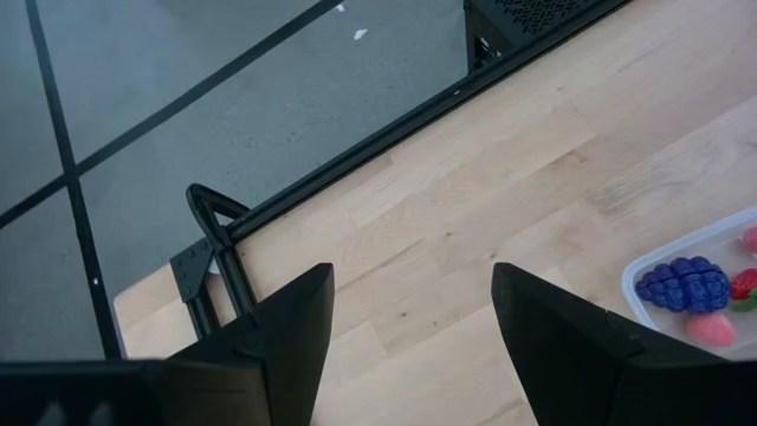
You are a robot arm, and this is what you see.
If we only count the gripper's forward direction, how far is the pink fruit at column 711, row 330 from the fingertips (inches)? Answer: Approximately 6.7 inches.
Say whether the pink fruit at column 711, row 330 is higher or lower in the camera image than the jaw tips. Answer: Lower.
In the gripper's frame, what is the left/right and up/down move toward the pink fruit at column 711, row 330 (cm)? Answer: 26.6 centimeters to the right; 14.3 centimeters down.
